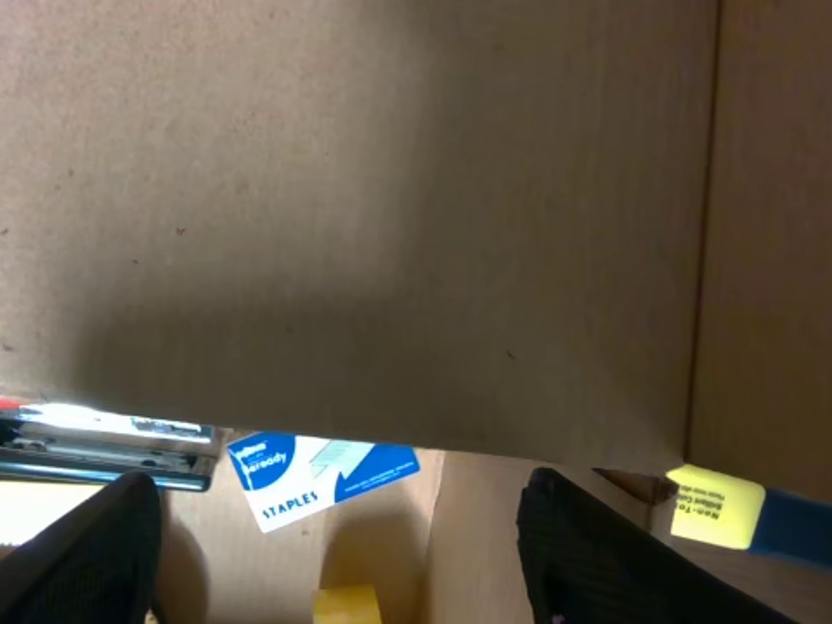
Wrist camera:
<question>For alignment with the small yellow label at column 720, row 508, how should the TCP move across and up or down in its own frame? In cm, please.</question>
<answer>Move 12.5 cm to the right and 6.2 cm down.</answer>
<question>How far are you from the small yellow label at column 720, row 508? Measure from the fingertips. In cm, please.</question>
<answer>I'd put it at 15.4 cm.</answer>
